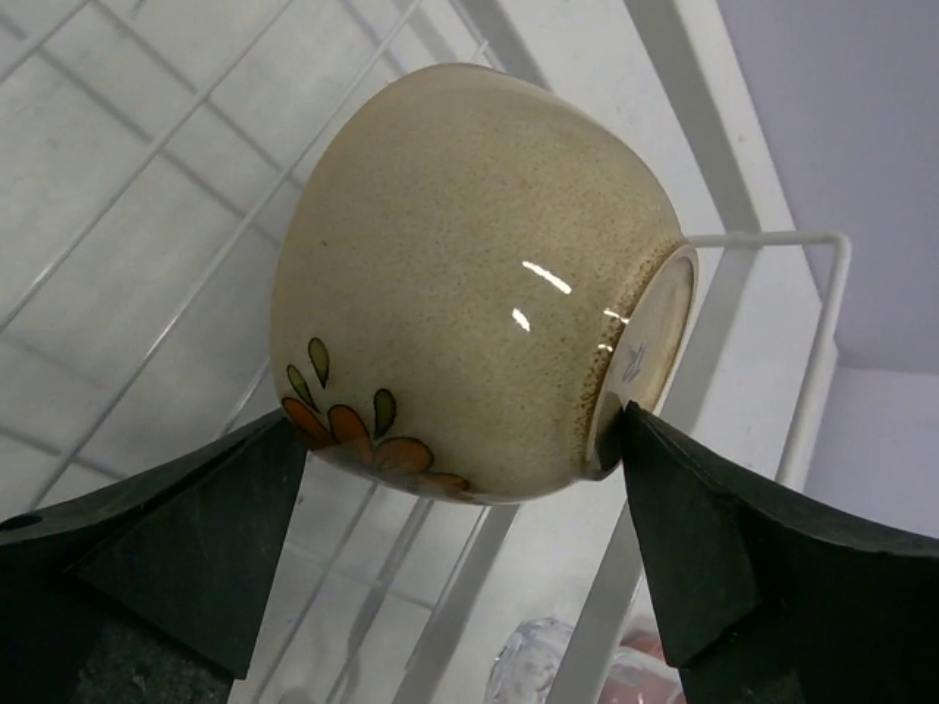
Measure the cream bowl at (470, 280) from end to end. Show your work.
Real size ≈ 8.8 cm
Opposite edges: (409, 489), (556, 98)
Apparent size = √((556 − 409)² + (489 − 98)²) = 418 px
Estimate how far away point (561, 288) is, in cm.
10.6
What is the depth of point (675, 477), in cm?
10.6
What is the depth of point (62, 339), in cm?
15.7
